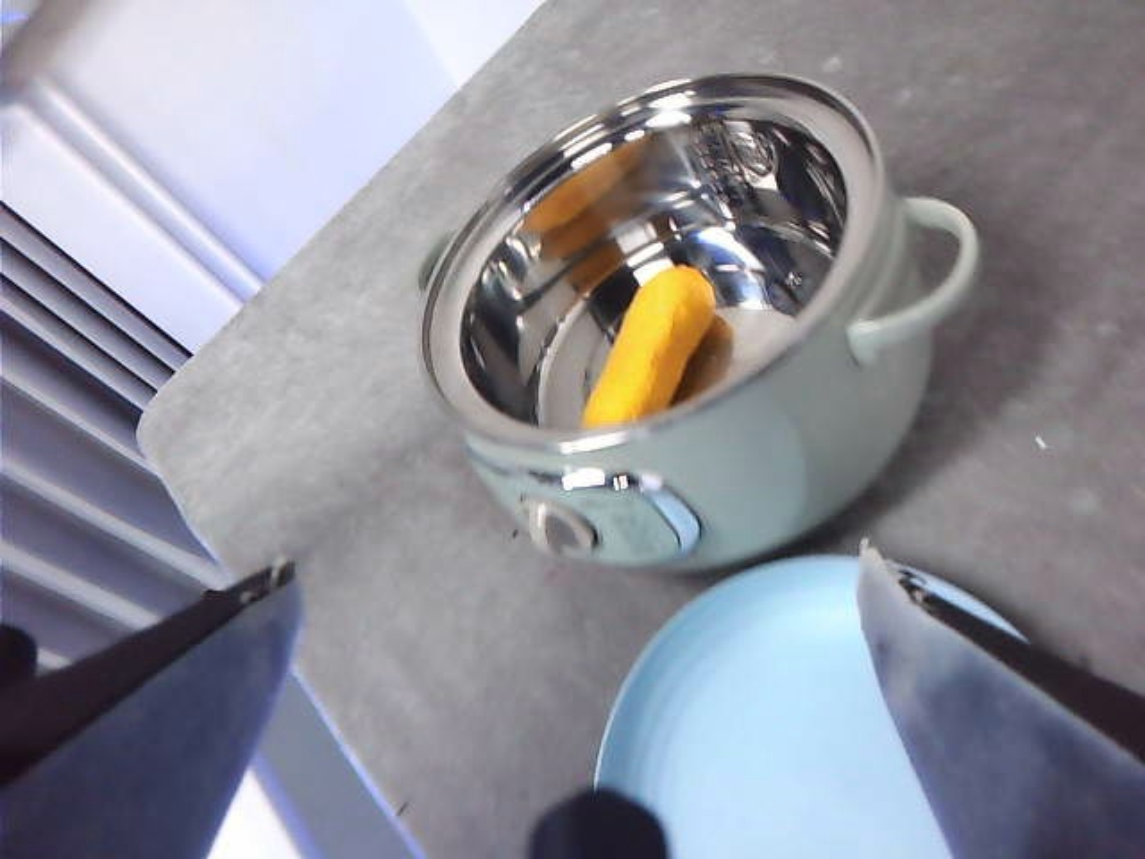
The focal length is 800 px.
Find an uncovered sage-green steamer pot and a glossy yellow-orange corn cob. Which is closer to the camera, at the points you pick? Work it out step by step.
Uncovered sage-green steamer pot: at (752, 457), depth: about 33.1 cm
Glossy yellow-orange corn cob: at (653, 346), depth: about 41.6 cm
Comparison: 33.1 < 41.6
Closer to the camera: uncovered sage-green steamer pot
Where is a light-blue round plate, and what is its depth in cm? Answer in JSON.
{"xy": [752, 752], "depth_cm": 35.7}
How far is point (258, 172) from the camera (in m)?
1.355
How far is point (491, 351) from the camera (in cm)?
43.7
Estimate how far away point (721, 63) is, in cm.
68.1
